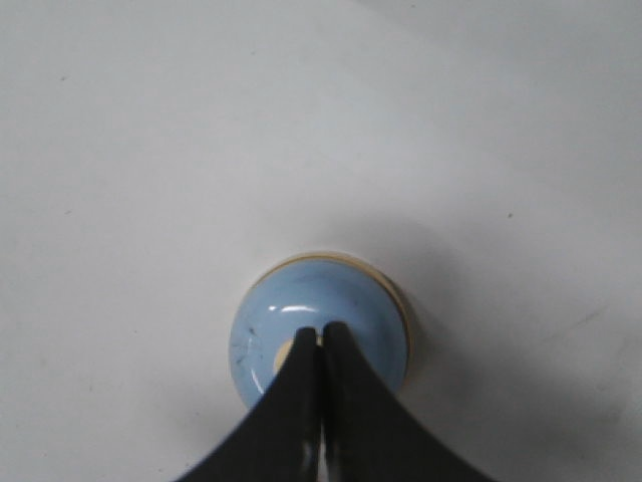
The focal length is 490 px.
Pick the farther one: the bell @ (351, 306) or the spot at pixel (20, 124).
spot at pixel (20, 124)

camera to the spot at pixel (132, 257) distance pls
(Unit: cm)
19.0

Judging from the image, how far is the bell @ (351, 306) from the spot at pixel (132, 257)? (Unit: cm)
9.2

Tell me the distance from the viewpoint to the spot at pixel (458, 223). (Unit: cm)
18.1

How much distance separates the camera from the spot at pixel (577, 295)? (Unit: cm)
17.7

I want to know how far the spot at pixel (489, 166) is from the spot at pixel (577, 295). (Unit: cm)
5.5

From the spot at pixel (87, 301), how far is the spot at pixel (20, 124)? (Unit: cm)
7.5

